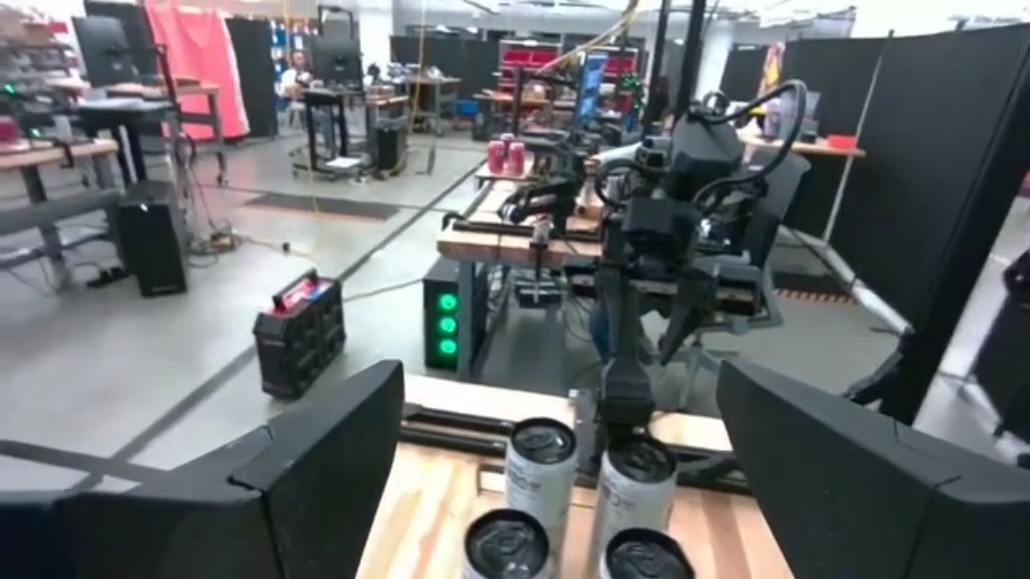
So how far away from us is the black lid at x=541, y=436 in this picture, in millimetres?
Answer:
421 millimetres.
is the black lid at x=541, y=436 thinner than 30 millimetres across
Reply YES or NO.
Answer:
NO
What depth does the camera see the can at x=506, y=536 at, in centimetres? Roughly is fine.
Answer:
That's 33 centimetres.
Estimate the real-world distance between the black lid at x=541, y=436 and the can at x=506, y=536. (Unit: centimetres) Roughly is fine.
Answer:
Roughly 10 centimetres in a straight line.
